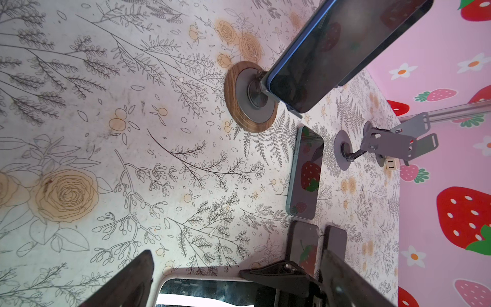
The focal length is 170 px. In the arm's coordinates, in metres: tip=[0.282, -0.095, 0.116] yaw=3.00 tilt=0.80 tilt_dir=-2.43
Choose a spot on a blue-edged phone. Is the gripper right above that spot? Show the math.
Blue-edged phone: pixel (350, 29)
Where the gripper would land: (178, 222)
Error right in the picture ≈ 0.102 m
Error up in the picture ≈ 0.162 m
Picture right, in the arm's axes = (cos(yaw), sin(yaw)) = (cos(3.00), sin(3.00)) = (-0.990, 0.141)
Picture up, in the arm's axes = (-sin(yaw), cos(yaw)) = (-0.141, -0.990)
Move = error right · picture right + error up · picture up = 0.102 · (-0.990, 0.141) + 0.162 · (-0.141, -0.990) = (-0.124, -0.146) m
Goal = tip + move = (0.282, -0.095) + (-0.124, -0.146) = (0.158, -0.241) m
Length of the move = √((-0.124)² + (-0.146)²) = 0.192 m
Lined up (within 0.02 m)? 0.192 ≥ 0.02, so no
